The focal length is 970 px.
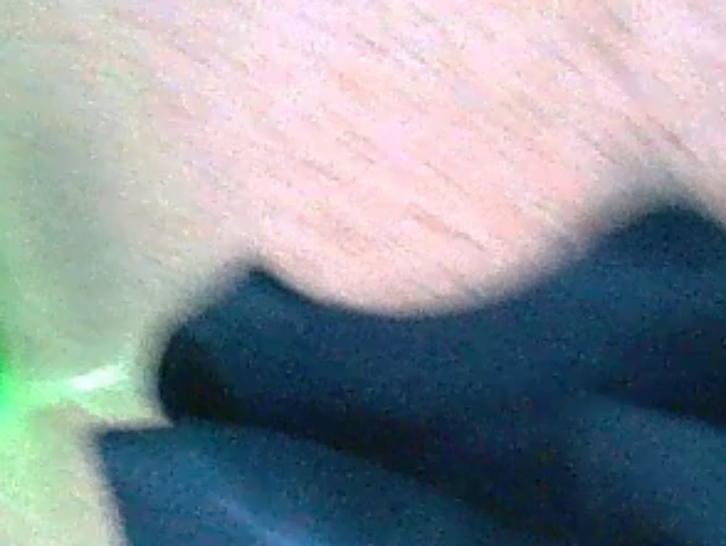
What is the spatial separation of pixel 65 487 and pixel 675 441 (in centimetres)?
38.2

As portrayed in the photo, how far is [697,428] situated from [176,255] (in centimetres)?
19.8

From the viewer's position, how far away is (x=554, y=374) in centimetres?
19.6

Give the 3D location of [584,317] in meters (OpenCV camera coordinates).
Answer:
(0.043, 0.009, 0.185)

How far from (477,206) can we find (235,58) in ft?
0.282

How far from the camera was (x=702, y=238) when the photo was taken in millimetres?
163

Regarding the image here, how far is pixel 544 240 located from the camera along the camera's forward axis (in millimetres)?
192

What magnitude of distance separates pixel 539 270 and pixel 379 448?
0.078 metres

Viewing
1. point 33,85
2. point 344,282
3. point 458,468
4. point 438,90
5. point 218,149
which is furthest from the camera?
point 33,85

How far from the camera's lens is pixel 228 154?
0.272 meters

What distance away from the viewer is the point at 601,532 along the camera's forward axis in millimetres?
179

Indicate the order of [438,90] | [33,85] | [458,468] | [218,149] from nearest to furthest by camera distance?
1. [438,90]
2. [458,468]
3. [218,149]
4. [33,85]

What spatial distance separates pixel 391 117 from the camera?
0.216 m

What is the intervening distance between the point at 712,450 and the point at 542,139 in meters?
0.067

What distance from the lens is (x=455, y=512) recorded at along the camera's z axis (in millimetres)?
197

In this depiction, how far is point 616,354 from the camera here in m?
0.180

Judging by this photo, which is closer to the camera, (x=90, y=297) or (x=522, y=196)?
(x=522, y=196)

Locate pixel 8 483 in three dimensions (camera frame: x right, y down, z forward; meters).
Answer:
(-0.196, 0.117, 0.555)

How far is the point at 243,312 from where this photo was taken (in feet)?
0.925

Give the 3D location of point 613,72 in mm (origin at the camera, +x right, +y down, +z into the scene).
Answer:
(44, -35, 168)

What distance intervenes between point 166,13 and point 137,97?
0.117ft

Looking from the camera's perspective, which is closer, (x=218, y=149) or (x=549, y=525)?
(x=549, y=525)

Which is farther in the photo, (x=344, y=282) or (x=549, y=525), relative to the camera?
(x=344, y=282)
